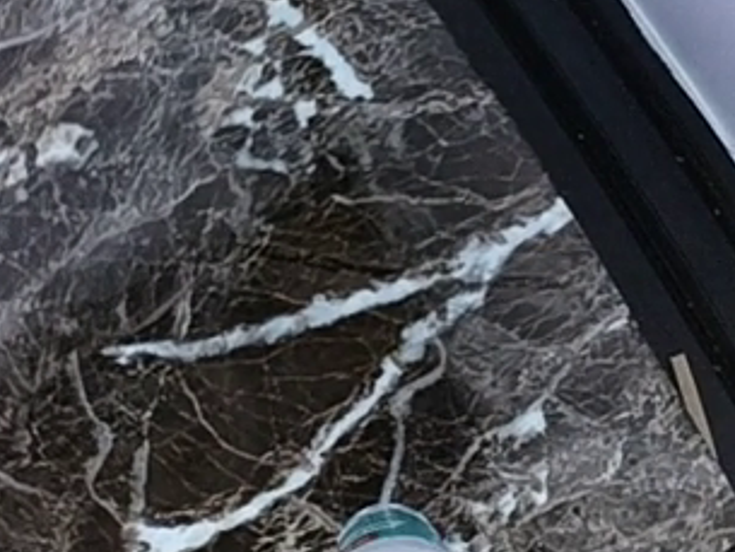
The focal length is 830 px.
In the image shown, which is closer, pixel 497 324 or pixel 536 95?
pixel 497 324

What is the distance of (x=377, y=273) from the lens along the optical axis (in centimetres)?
19.7

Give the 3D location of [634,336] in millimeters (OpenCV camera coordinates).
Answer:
(64, 15, 193)

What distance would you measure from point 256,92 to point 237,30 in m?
0.019

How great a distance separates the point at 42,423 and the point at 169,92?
0.295 feet

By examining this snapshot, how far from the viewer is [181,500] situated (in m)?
0.185

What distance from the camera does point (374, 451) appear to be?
188mm

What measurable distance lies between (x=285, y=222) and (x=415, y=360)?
45 mm

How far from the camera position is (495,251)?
198 millimetres

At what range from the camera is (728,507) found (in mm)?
183

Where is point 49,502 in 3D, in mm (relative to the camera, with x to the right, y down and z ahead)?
(-76, 56, 185)

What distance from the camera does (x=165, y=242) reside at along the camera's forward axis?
198mm

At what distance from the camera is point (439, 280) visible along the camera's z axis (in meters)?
0.196

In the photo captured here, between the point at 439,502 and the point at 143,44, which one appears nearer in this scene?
the point at 439,502

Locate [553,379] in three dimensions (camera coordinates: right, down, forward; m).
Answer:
(0.044, 0.025, 0.191)

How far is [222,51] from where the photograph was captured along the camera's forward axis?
20.9 cm

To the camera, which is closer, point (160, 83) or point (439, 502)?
point (439, 502)

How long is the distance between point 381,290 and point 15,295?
0.300 ft

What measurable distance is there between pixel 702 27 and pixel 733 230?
0.057 meters

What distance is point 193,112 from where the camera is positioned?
205mm
